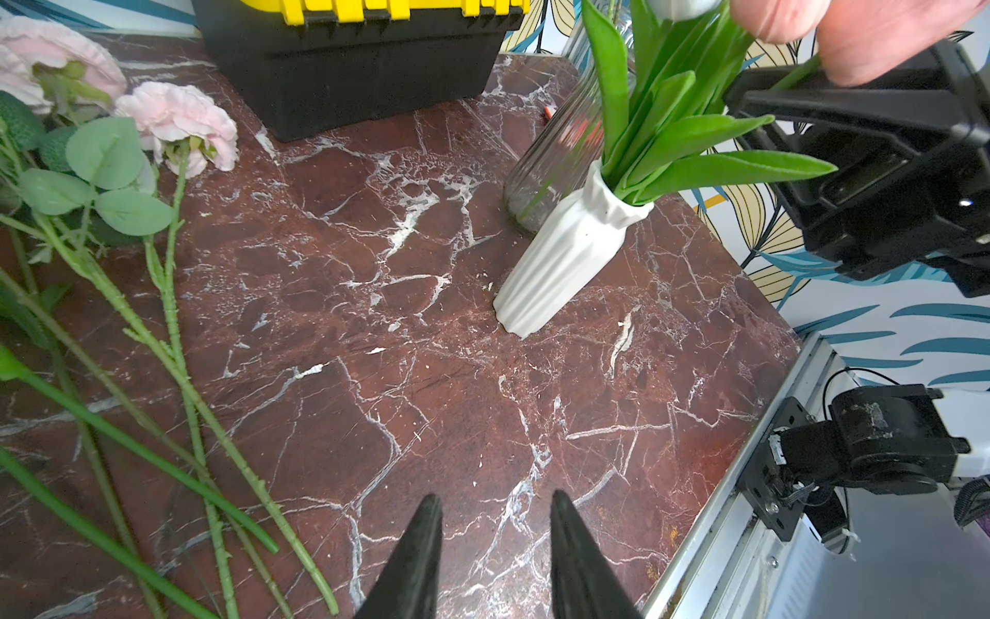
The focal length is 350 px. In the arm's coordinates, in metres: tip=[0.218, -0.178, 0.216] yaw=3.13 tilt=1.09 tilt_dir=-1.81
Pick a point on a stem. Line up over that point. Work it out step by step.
Stem: at (111, 551)
Going straight down, the gripper lands at: (383, 529)
Offset right in the picture ≈ -0.149 m
Offset up in the picture ≈ -0.012 m
Picture right, in the arm's axes = (cos(yaw), sin(yaw)) = (cos(3.13), sin(3.13)) = (-1.000, 0.012)
Picture up, in the arm's axes = (-sin(yaw), cos(yaw)) = (-0.012, -1.000)
Move = offset right × picture right + offset up × picture up = -0.149 × (-1.000, 0.012) + (-0.012) × (-0.012, -1.000) = (0.149, 0.010) m
Target = tip + move = (0.218, -0.178) + (0.149, 0.010) = (0.367, -0.168) m
Length of the move = √(0.149² + 0.010²) = 0.149 m
Lined up before moving (within 0.02 m)? 0.149 ≥ 0.02, so no
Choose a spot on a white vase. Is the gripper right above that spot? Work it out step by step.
White vase: at (579, 239)
Going straight down, the gripper lands at: (383, 529)
Offset right in the picture ≈ 0.092 m
Offset up in the picture ≈ 0.172 m
Picture right, in the arm's axes = (cos(yaw), sin(yaw)) = (cos(3.13), sin(3.13)) = (-1.000, 0.012)
Picture up, in the arm's axes = (-sin(yaw), cos(yaw)) = (-0.012, -1.000)
Move = offset right × picture right + offset up × picture up = 0.092 × (-1.000, 0.012) + 0.172 × (-0.012, -1.000) = (-0.094, -0.171) m
Target = tip + move = (0.218, -0.178) + (-0.094, -0.171) = (0.124, -0.349) m
Length of the move = √((-0.094)² + (-0.171)²) = 0.195 m
Lined up (within 0.02 m)? 0.195 ≥ 0.02, so no
